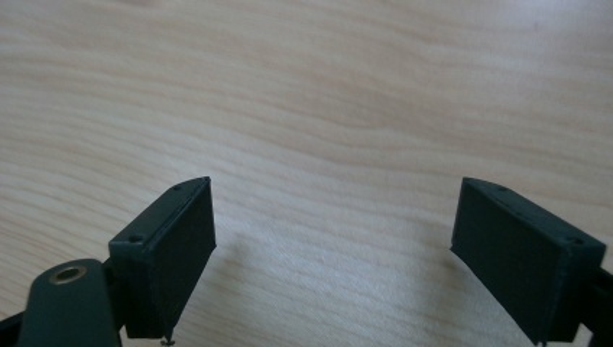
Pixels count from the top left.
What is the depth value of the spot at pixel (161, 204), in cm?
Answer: Roughly 7.6 cm.
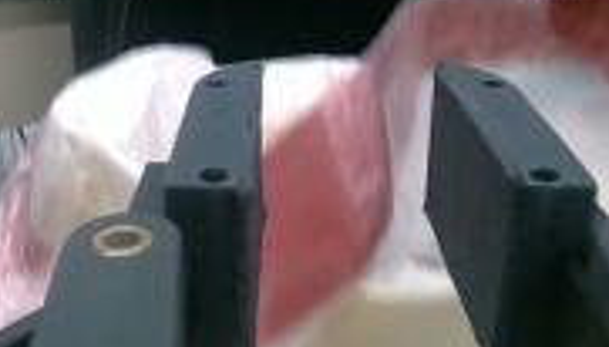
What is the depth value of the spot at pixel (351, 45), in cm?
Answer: Roughly 145.9 cm.
